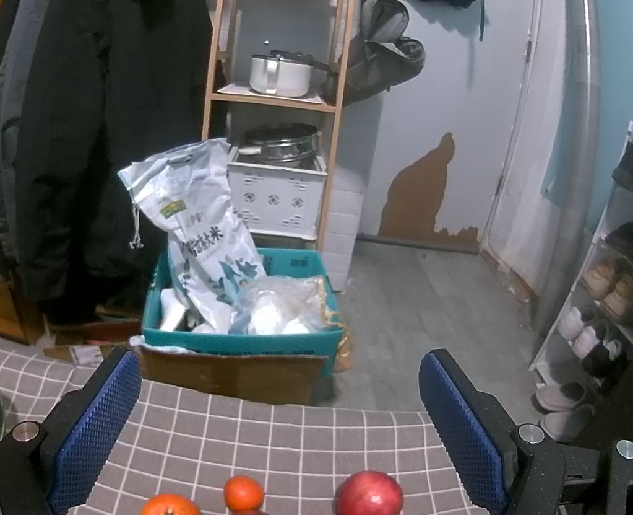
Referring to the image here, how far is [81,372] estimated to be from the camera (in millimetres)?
431

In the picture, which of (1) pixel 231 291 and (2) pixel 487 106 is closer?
(1) pixel 231 291

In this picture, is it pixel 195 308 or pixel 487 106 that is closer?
pixel 195 308

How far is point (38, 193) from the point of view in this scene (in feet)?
1.735

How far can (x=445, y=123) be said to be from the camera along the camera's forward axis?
1577mm

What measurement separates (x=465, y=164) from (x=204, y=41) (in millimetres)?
1308

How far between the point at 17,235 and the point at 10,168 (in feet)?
0.429

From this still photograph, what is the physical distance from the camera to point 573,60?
1.109 metres

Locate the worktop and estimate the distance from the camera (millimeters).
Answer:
(236, 432), 429 millimeters

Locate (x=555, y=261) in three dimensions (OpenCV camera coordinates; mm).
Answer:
(941, 18, 1289)

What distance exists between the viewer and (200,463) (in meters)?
0.388

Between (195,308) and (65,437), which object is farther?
(195,308)

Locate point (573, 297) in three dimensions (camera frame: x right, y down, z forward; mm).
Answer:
(808, 125, 992)

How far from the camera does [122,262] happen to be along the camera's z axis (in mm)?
700

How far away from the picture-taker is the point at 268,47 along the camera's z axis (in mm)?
962

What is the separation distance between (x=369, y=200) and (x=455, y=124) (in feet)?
1.774

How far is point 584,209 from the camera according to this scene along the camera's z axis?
1.191 meters

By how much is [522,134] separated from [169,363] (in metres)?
1.744
